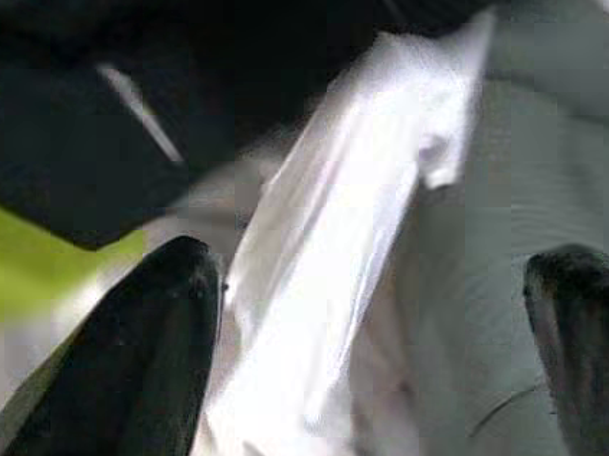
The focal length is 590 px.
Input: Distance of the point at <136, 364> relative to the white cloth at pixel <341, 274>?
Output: The vector from the white cloth at pixel <341, 274> to the point at <136, 364> has a length of 48.3 cm.
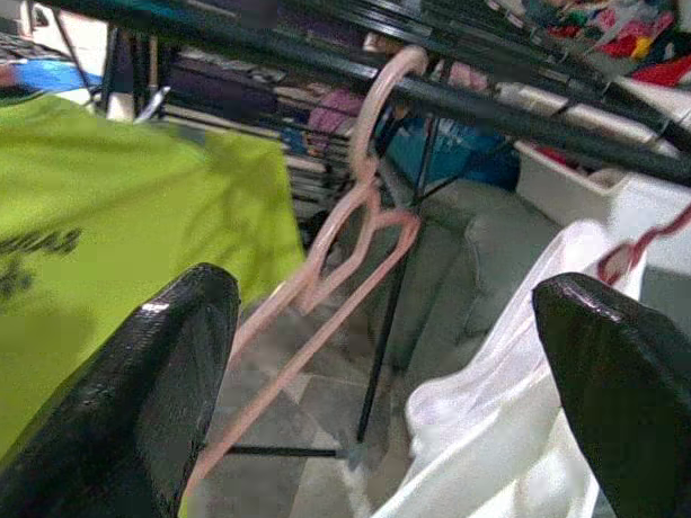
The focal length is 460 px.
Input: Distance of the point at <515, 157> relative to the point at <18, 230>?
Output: The vector from the point at <18, 230> to the point at <515, 157> has a length of 99.5 cm.
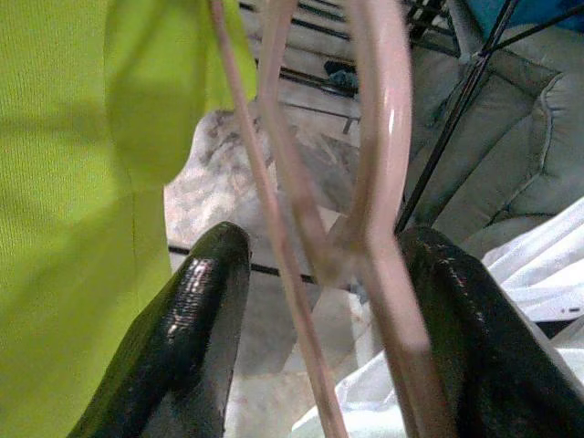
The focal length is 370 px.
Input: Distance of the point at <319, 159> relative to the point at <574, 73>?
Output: The vector from the point at <574, 73> to the point at <319, 159> has a length of 62.0 cm.
